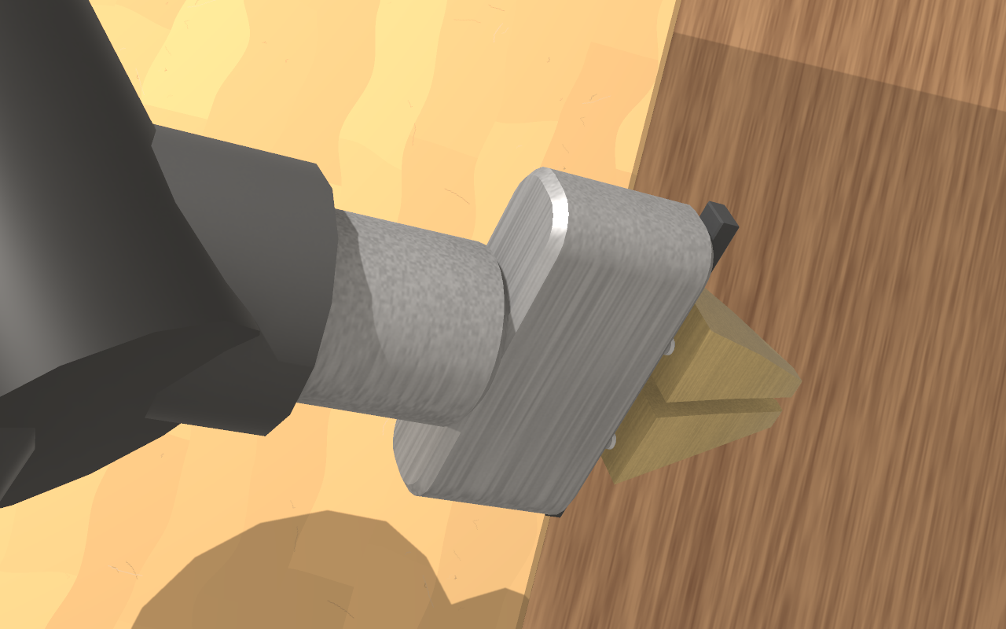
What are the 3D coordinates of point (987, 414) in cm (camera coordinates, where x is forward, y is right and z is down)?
(142.8, 44.6, 9.2)

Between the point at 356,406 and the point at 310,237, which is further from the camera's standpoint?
the point at 356,406

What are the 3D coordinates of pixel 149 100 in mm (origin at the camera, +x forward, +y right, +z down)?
(567, -129, -78)

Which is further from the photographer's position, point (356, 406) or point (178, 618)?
point (178, 618)

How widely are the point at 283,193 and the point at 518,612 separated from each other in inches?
8.66

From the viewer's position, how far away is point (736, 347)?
41.4 centimetres

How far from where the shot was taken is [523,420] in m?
0.406

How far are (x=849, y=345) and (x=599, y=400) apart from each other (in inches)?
42.41

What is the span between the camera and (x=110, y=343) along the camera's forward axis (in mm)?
301

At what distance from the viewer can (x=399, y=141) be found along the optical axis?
0.562m

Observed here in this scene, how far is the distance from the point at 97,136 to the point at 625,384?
0.154 metres

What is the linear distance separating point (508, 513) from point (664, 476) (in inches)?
35.48

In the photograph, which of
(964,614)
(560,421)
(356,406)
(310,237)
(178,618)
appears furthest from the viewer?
(964,614)

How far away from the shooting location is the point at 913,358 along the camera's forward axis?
1.441 metres

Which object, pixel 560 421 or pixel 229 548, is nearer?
pixel 560 421

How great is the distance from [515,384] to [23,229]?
0.139 metres

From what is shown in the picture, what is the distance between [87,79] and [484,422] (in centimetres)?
13.5

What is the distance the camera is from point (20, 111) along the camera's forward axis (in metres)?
0.314

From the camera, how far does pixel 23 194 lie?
30.7cm

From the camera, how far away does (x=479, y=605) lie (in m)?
0.524

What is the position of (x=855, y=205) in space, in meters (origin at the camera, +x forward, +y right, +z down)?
(1.476, 0.335, -0.103)

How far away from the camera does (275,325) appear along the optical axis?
1.130 feet

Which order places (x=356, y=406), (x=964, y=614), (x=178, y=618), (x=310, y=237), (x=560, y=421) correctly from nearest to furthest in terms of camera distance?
(x=310, y=237) → (x=356, y=406) → (x=560, y=421) → (x=178, y=618) → (x=964, y=614)
